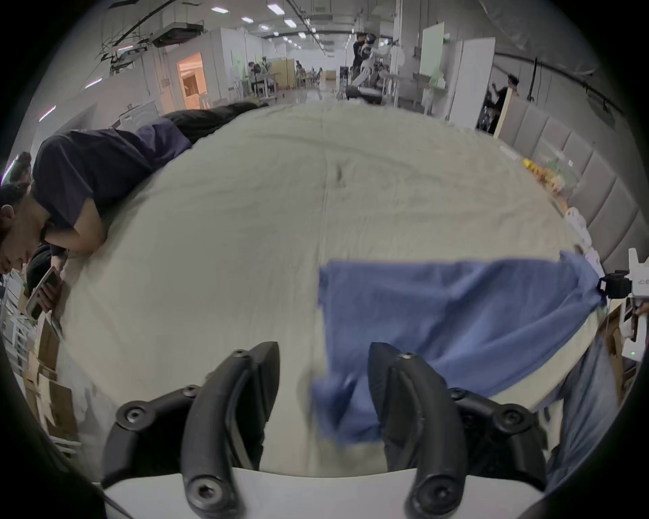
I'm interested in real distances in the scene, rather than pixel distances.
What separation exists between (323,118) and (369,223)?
19.88 inches

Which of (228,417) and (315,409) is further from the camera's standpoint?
(315,409)

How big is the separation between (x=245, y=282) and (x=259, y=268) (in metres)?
0.02

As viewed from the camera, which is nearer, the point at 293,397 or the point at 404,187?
the point at 293,397

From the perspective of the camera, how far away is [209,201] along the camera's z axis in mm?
250

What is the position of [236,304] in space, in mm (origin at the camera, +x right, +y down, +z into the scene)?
(-80, 40, 160)

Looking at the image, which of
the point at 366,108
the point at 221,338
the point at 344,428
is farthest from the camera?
the point at 366,108

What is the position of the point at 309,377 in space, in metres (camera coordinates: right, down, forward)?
(-0.012, 0.088, 0.128)

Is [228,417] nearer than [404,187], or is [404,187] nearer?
[228,417]

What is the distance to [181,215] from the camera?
0.23 meters

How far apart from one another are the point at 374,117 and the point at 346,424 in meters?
0.79

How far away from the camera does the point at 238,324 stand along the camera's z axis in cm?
14.9

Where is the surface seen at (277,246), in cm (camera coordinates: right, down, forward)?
(-5.0, -1.5, 19.7)

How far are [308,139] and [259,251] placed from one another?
32.2cm

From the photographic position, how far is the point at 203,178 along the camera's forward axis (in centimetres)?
29.6

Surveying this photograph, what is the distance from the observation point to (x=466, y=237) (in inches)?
8.37

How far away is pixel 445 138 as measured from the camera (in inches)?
18.72

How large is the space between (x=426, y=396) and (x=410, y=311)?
105 millimetres

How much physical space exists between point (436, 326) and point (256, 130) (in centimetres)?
61.6

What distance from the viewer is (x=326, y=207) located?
0.766 feet

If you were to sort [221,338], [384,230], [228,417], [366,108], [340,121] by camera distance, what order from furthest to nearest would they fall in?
[366,108], [340,121], [384,230], [221,338], [228,417]

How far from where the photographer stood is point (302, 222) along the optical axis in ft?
0.71

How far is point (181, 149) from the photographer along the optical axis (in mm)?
412
